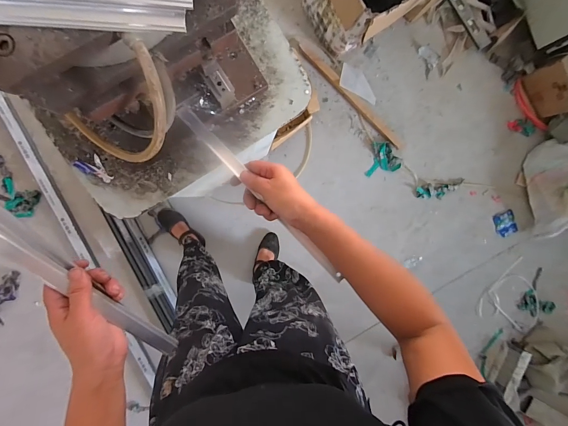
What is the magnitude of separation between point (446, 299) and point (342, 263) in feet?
4.739

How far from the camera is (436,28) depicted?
1.473 m

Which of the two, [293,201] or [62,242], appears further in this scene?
[62,242]

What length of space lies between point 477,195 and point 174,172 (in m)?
1.559

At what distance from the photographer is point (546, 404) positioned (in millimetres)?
1562

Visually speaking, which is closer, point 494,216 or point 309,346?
point 309,346

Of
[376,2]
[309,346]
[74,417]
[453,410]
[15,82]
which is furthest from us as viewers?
[376,2]

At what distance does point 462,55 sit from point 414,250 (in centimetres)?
101.1

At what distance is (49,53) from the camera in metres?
0.229

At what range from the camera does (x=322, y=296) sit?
161.7cm

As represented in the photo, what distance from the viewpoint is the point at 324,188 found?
1444 mm

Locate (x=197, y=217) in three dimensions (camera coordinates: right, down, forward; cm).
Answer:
(-39.7, 2.0, 136.8)

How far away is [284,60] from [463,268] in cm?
149.8

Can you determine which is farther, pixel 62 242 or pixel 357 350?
pixel 357 350

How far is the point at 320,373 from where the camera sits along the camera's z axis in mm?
443

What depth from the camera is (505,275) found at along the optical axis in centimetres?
156.1

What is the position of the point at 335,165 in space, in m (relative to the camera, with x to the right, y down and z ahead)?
(0.248, -0.230, 1.445)

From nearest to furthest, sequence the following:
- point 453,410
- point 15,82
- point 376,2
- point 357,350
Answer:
point 15,82, point 453,410, point 376,2, point 357,350

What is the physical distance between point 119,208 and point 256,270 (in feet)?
2.879

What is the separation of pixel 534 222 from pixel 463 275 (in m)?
0.444

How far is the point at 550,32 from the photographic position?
4.300ft

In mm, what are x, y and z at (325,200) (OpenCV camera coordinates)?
(202, -60, 1452)

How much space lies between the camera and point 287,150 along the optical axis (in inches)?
55.76
